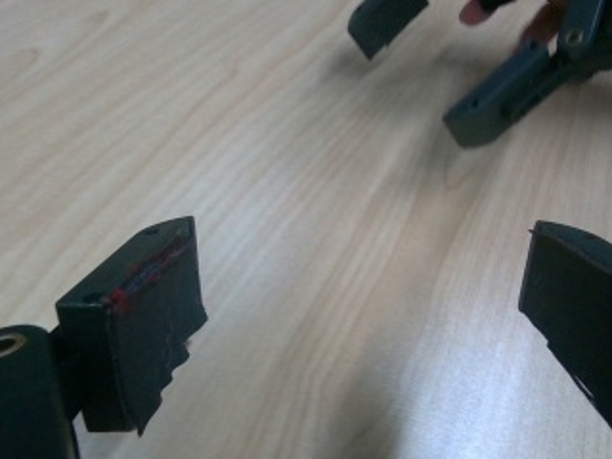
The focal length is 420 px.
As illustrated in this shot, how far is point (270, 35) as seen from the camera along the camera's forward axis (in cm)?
25.5

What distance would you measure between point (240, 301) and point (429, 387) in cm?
7.1

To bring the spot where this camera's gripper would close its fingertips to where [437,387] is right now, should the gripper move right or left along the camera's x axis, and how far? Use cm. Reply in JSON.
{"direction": "right", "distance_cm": 2.9}

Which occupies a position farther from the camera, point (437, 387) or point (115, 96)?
point (115, 96)

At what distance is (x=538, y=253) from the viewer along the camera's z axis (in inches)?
3.49

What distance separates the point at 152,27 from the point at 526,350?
0.26 metres

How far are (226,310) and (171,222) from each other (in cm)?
6.1

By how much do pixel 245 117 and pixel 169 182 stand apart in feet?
0.18

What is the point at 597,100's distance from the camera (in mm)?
244

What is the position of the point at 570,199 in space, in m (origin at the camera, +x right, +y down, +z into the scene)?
(0.127, -0.014, 0.192)

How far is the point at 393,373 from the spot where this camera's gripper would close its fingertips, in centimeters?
5.0

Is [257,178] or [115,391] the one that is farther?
[257,178]

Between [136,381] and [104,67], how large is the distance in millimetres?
203

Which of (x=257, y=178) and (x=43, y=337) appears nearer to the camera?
(x=43, y=337)

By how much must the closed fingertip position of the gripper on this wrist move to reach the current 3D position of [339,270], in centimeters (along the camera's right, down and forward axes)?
(-0.1, 0.8, 4.8)

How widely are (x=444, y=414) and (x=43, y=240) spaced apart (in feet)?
0.51

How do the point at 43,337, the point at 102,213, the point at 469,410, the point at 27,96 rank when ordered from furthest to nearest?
the point at 27,96
the point at 102,213
the point at 469,410
the point at 43,337

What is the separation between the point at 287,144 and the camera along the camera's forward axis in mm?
200

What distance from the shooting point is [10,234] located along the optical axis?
0.16 meters

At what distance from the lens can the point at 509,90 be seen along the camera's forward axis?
5.65 inches

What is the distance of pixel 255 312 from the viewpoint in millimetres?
148

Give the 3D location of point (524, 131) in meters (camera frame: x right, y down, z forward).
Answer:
(0.120, -0.054, 0.221)

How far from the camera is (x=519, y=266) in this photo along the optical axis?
0.17 meters

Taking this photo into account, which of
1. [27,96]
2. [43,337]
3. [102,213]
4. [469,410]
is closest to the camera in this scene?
[43,337]

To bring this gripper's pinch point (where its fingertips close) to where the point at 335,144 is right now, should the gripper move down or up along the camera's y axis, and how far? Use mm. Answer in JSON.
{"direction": "up", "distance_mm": 49}

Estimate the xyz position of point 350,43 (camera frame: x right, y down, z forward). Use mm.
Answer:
(28, -117, 259)

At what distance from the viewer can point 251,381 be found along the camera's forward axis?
134 mm
